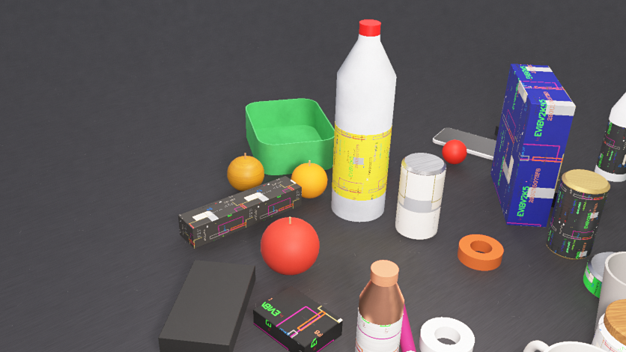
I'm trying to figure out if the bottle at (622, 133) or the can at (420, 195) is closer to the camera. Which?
The can.
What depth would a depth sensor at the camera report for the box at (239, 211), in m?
0.986 metres.
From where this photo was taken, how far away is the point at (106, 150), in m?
1.222 metres.
